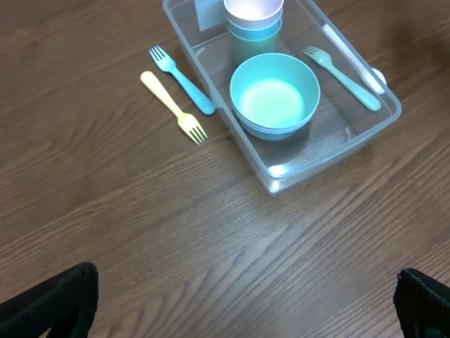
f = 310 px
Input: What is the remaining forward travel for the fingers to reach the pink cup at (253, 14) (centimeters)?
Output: 35.7
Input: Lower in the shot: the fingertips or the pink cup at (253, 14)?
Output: the fingertips
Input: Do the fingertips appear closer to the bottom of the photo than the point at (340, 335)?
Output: no
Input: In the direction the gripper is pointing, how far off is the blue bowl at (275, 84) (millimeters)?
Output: 397
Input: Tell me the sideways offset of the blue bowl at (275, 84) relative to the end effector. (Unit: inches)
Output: right 1.6
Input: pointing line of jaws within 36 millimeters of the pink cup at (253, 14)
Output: no
